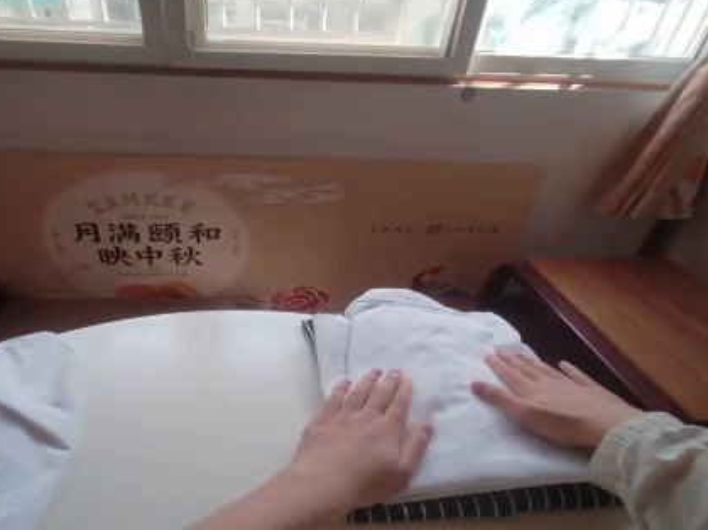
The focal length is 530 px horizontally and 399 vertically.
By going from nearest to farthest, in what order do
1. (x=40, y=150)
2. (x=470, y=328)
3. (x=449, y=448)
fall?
(x=449, y=448)
(x=470, y=328)
(x=40, y=150)

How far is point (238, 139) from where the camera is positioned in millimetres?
1338

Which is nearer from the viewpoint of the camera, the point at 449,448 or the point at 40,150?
the point at 449,448

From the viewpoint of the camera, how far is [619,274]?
4.673 feet

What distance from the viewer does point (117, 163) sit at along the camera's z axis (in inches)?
52.27

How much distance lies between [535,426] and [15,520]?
43.9 centimetres

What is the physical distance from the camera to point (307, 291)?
1.61 m

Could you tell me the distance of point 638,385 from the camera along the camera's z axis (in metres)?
1.06

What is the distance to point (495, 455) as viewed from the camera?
1.483 ft

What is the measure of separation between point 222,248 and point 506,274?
30.84 inches

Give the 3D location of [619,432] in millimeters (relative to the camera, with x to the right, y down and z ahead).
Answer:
(203, 172, 423)

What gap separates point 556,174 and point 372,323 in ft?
3.71

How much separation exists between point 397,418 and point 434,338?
0.505 ft

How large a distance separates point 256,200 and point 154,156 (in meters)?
0.29

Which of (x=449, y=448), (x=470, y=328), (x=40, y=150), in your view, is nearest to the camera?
(x=449, y=448)

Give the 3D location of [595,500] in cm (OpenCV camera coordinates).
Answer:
(20.1, 26.4, 45.3)

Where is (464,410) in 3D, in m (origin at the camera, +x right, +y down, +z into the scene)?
(0.103, 0.185, 0.510)

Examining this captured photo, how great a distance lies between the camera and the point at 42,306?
1503mm

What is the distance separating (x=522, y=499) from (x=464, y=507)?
0.05 metres

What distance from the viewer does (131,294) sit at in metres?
1.56

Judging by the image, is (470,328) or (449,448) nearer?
(449,448)

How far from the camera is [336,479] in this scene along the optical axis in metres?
0.40
